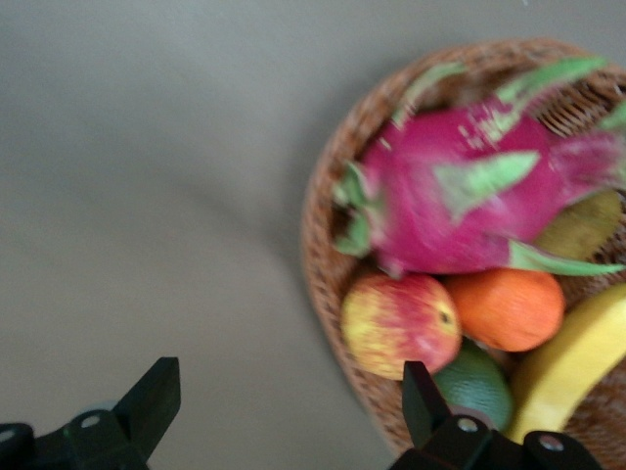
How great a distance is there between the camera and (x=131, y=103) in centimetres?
29.5

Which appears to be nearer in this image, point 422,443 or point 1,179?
point 422,443

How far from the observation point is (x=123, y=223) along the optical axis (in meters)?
0.315

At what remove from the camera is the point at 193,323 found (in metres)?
0.330

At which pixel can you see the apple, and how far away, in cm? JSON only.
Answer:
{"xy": [400, 324], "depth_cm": 22.2}

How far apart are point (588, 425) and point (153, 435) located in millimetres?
349

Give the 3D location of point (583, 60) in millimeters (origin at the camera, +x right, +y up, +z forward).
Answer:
(131, 88, 185)

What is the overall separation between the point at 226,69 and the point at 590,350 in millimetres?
336

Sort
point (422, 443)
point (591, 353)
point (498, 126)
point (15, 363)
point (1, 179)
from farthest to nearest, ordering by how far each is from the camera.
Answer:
point (15, 363) > point (1, 179) > point (591, 353) > point (498, 126) > point (422, 443)

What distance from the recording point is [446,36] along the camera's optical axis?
274 mm

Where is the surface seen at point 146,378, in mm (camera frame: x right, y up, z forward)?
(-58, -48, 129)

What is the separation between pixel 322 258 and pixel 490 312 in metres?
0.110

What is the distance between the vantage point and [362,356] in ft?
0.769

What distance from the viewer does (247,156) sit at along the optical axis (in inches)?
11.75

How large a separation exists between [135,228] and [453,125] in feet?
0.845

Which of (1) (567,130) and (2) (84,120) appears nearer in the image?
(1) (567,130)

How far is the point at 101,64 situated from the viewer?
290 millimetres

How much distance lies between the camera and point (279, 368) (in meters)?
0.335
